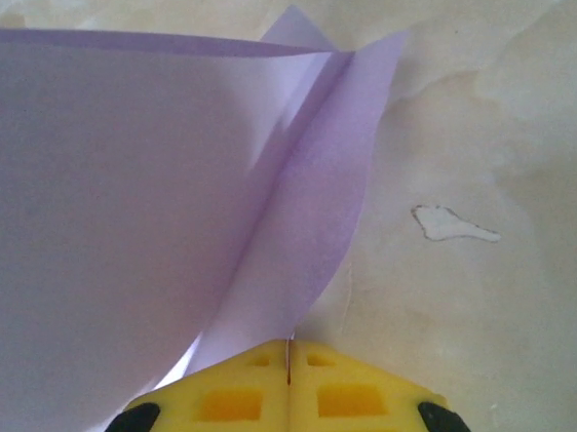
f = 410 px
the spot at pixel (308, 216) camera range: 9 cm.
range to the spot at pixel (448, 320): 8 cm.
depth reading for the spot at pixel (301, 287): 9 cm.
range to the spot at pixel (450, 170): 8 cm.
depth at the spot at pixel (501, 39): 8 cm.
